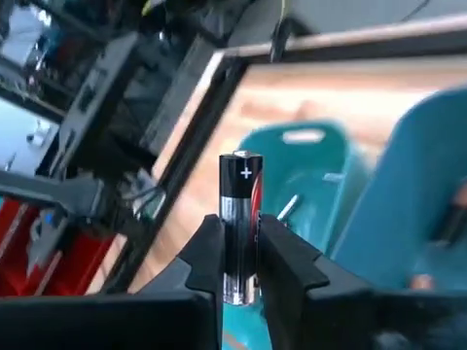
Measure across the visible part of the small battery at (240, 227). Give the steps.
True size: about 1.0 cm
Endpoints: (225, 227), (259, 228)
Size in the image = sqrt((259 - 225)^2 + (228 - 227)^2) = 34 px
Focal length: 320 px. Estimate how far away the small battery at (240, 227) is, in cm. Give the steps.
Depth = focal length * true size / size in the image = 320 * 1.0 / 34 = 9.4 cm
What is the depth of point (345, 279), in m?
0.064
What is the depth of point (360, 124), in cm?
33.7
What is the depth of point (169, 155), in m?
0.674
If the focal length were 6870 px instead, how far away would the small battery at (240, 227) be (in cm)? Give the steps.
Depth = focal length * true size / size in the image = 6870 * 1.0 / 34 = 202.1 cm
